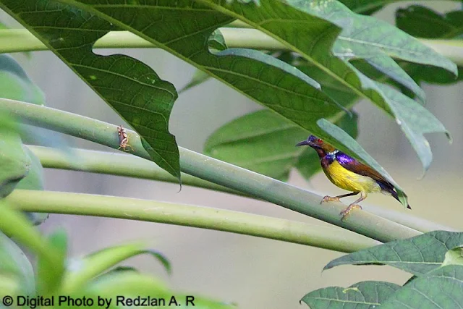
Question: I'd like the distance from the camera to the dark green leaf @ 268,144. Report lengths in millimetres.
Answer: 992 mm.

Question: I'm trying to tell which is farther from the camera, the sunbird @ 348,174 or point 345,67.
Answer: The sunbird @ 348,174.

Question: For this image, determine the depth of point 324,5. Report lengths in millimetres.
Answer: 555 mm.

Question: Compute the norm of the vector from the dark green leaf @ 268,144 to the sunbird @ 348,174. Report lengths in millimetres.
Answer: 107 mm.

